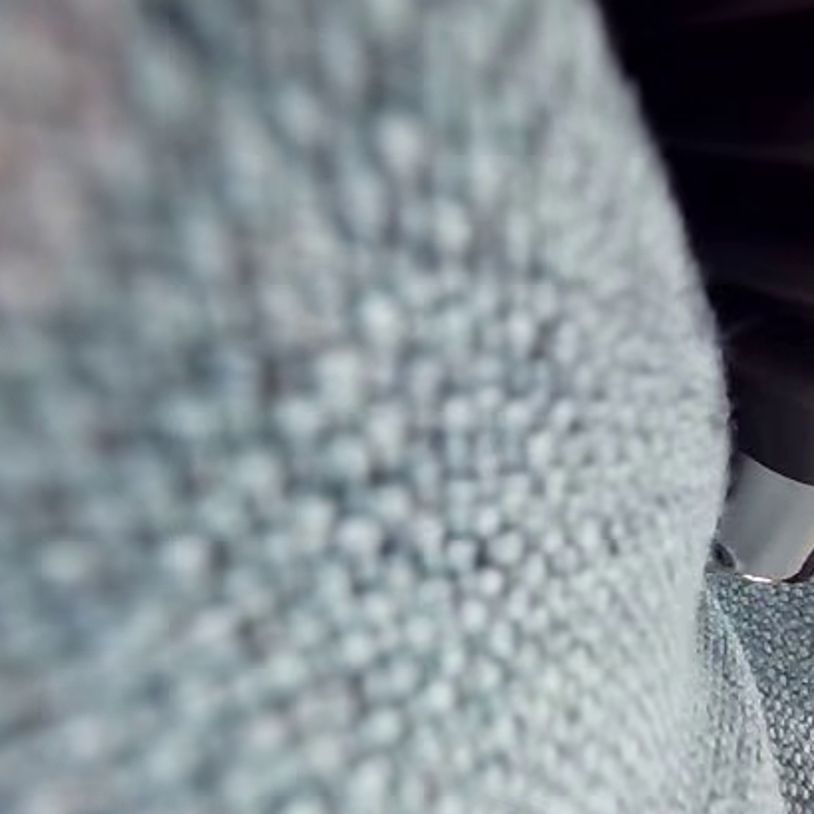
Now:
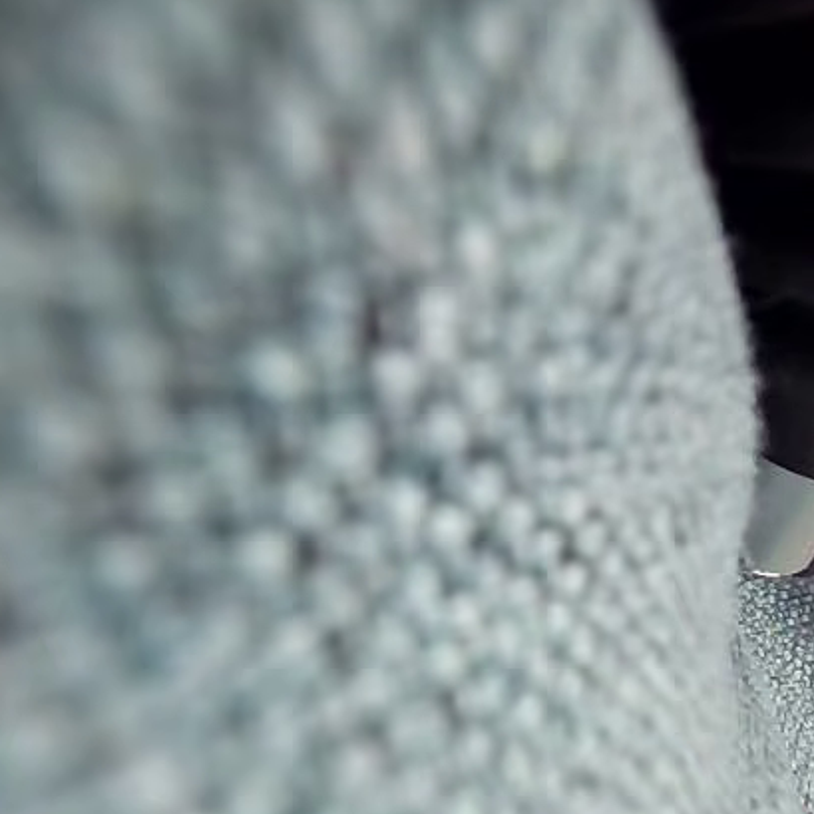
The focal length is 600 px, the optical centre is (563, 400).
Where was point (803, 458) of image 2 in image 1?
on the gripper
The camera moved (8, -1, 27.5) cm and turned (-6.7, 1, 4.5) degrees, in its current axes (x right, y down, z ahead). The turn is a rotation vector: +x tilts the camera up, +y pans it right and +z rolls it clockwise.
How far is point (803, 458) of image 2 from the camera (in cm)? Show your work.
In image 1: it moves with the camera, so can't triangulate
Depth ~ 7.5 cm
